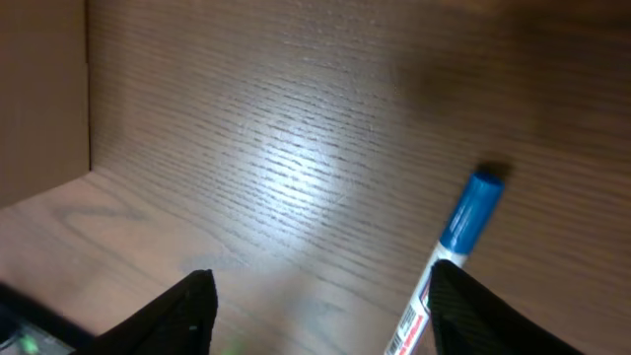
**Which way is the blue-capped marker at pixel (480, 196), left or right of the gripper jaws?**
right

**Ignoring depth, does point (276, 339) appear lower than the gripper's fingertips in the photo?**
yes

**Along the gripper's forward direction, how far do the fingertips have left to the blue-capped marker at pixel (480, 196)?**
5.1 centimetres

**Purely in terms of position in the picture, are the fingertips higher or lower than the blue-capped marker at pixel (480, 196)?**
lower

